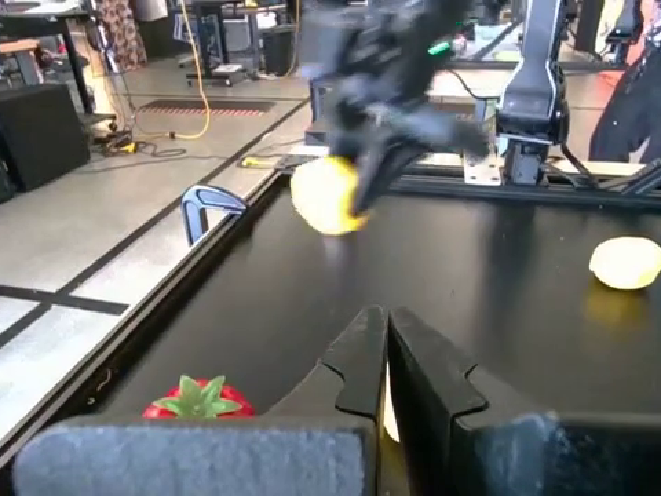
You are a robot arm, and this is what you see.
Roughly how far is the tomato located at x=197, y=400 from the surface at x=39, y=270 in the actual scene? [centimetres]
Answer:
228.7 centimetres.
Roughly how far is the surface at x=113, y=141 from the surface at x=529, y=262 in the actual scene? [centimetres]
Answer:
380.6 centimetres.
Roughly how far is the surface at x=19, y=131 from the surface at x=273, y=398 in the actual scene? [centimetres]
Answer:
337.4 centimetres.
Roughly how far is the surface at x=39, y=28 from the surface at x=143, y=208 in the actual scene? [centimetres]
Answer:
195.7 centimetres.
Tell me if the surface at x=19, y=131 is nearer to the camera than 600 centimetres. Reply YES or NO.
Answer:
YES.
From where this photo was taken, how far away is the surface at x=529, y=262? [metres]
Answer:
0.476 metres.
